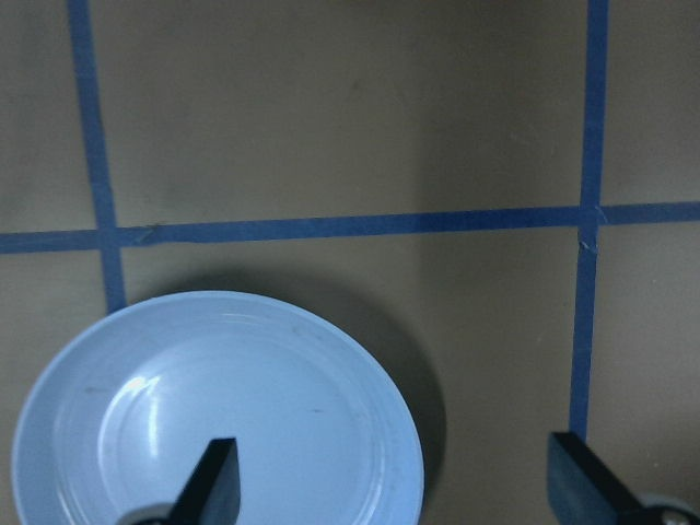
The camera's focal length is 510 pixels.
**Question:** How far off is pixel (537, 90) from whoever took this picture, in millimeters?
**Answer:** 238 millimeters.

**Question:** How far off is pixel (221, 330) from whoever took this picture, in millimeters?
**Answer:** 249 millimeters.

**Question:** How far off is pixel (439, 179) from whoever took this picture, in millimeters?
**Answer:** 245 millimeters.

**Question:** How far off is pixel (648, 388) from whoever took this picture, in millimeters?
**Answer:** 268 millimeters.

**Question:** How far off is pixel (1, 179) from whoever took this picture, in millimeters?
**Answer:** 240 millimeters.

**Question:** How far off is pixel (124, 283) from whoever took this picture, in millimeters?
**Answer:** 252 millimeters.

